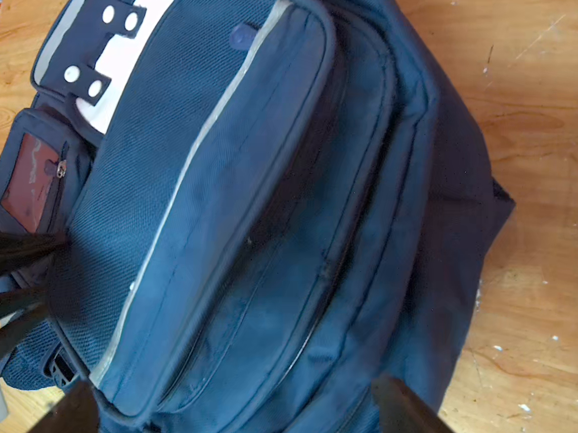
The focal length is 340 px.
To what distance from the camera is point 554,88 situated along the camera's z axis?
0.699 feet

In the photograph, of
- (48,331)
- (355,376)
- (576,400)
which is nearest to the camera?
(355,376)

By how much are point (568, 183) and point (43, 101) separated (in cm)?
40.9

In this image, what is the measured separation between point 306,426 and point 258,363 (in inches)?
1.36

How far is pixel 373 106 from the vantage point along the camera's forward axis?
0.18 metres

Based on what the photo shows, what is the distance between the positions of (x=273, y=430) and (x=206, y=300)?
0.07 metres

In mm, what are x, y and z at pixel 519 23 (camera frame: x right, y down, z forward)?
(137, -111, 225)

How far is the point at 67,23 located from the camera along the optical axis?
29.3cm

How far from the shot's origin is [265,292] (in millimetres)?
165

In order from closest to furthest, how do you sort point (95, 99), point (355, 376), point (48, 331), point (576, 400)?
point (355, 376) < point (576, 400) < point (48, 331) < point (95, 99)

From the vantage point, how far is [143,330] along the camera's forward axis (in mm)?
161

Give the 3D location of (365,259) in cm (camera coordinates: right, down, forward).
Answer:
(3.4, 1.9, 16.8)

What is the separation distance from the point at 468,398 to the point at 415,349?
0.210 feet

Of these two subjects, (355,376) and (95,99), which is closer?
(355,376)

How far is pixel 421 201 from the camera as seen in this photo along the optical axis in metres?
0.17

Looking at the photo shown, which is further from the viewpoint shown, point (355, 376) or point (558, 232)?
point (558, 232)

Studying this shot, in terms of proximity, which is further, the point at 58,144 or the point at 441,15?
the point at 58,144

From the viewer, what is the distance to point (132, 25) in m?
0.26

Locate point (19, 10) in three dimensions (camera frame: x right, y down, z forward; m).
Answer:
(-0.447, -0.321, 0.489)

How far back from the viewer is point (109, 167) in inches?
8.26

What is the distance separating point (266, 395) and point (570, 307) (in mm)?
159

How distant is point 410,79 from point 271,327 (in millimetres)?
136

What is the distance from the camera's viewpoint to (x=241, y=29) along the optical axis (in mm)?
187
